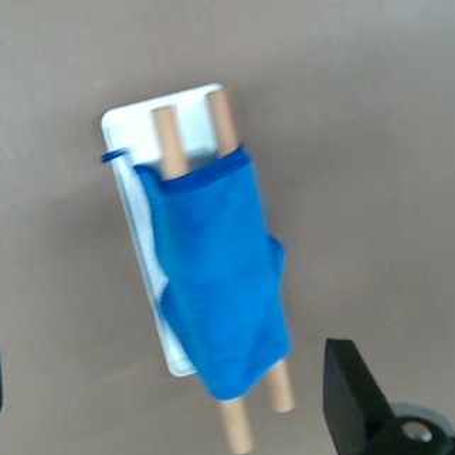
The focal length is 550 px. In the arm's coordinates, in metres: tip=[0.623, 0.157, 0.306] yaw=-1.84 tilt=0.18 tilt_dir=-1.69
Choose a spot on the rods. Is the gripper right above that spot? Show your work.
Rods: pixel (165, 139)
Going straight down, the gripper lands at: (121, 217)
Offset right in the picture ≈ 0.024 m
Offset up in the picture ≈ 0.068 m
Picture right, in the arm's axes = (cos(yaw), sin(yaw)) = (cos(-1.84), sin(-1.84)) = (-0.266, -0.964)
Picture up, in the arm's axes = (-sin(yaw), cos(yaw)) = (0.964, -0.266)
Move = offset right · picture right + offset up · picture up = 0.024 · (-0.266, -0.964) + 0.068 · (0.964, -0.266) = (0.059, -0.041) m
New position = tip + move = (0.623, 0.157) + (0.059, -0.041) = (0.682, 0.116) m
Length of the move = √(0.059² + (-0.041)²) = 0.072 m
Lined up (within 0.02 m)? 0.072 ≥ 0.02, so no
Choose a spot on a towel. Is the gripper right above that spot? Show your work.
Towel: pixel (220, 274)
Going straight down, the gripper lands at: (121, 217)
Offset right in the picture ≈ 0.058 m
Offset up in the picture ≈ -0.020 m
Picture right, in the arm's axes = (cos(yaw), sin(yaw)) = (cos(-1.84), sin(-1.84)) = (-0.266, -0.964)
Picture up, in the arm's axes = (-sin(yaw), cos(yaw)) = (0.964, -0.266)
Move = offset right · picture right + offset up · picture up = 0.058 · (-0.266, -0.964) + (-0.020) · (0.964, -0.266) = (-0.035, -0.051) m
New position = tip + move = (0.623, 0.157) + (-0.035, -0.051) = (0.588, 0.106) m
Length of the move = √((-0.035)² + (-0.051)²) = 0.062 m
Lined up (within 0.02 m)? 0.062 ≥ 0.02, so no
